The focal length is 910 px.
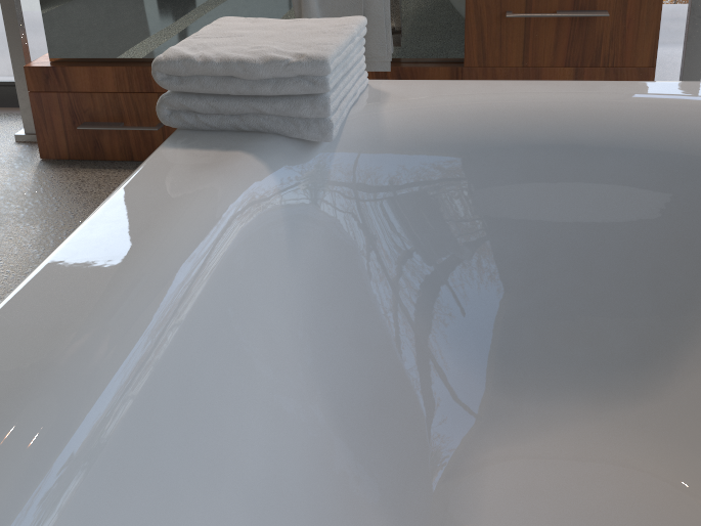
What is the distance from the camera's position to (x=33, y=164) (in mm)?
2833

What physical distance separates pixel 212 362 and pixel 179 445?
136 millimetres

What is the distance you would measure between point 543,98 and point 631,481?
2.12 feet

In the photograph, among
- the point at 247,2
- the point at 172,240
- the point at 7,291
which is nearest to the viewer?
the point at 172,240

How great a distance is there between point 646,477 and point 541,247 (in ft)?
1.33

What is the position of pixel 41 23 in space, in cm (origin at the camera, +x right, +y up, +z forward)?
(-294, 228, 842)

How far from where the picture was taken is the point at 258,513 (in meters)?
1.06

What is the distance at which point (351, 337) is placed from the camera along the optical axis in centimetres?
143

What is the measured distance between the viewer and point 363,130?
152cm

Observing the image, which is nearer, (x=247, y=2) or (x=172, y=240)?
(x=172, y=240)

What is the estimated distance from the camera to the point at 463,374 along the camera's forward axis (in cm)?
153

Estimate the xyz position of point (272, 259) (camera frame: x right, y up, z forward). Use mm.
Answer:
(-112, 5, 1307)

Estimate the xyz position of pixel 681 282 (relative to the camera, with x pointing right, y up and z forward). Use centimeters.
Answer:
(54, -3, 152)

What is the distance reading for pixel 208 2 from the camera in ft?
8.53

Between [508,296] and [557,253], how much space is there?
4.4 inches

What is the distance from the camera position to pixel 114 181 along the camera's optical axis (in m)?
2.67

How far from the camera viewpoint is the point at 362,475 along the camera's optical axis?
131 centimetres

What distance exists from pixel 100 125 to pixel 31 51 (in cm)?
574

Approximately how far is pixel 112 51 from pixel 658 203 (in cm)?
180

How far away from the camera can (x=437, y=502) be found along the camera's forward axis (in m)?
1.37

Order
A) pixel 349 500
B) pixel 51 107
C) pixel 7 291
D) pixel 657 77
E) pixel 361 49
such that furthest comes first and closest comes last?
1. pixel 657 77
2. pixel 51 107
3. pixel 7 291
4. pixel 361 49
5. pixel 349 500

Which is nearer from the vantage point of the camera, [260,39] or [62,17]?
[260,39]

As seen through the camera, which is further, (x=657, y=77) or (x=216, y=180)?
(x=657, y=77)
